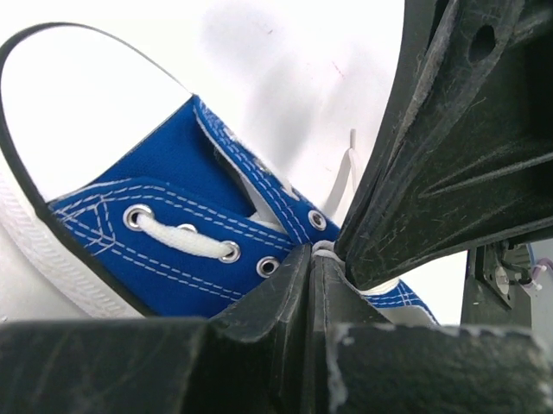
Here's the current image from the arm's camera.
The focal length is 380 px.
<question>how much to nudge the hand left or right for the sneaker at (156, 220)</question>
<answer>Roughly 5.6 centimetres left.</answer>
